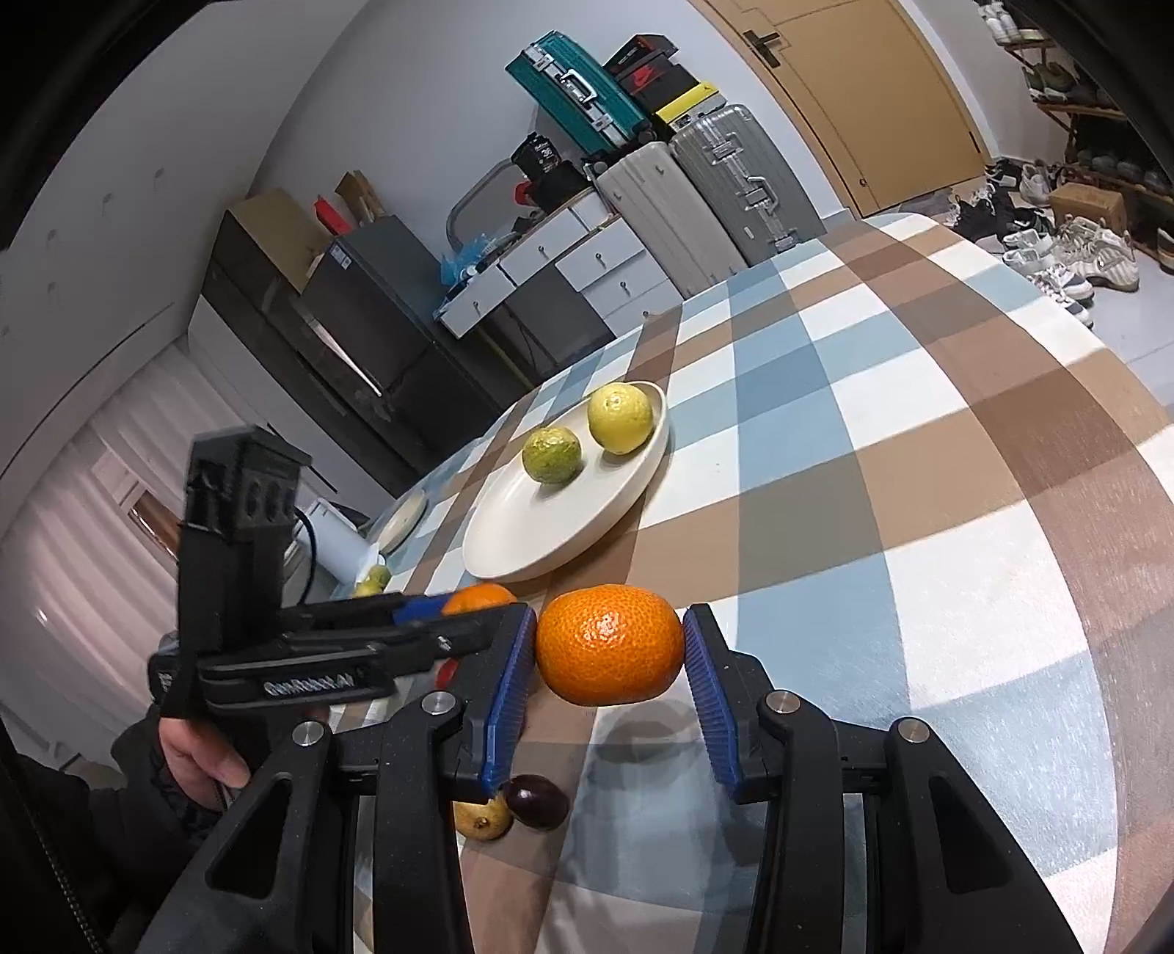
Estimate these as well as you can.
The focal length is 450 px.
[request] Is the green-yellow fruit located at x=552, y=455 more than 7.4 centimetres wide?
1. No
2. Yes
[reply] 1
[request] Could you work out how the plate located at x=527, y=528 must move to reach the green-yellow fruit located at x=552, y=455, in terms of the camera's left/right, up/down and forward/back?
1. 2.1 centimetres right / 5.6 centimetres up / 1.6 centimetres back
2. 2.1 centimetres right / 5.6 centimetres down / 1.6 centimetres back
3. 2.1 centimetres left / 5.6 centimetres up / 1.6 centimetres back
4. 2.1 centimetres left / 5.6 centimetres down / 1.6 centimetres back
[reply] 1
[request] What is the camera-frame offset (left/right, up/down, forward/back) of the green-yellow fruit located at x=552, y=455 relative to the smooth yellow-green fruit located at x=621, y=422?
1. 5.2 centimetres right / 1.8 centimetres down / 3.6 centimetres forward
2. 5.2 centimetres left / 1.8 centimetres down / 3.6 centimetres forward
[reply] 2
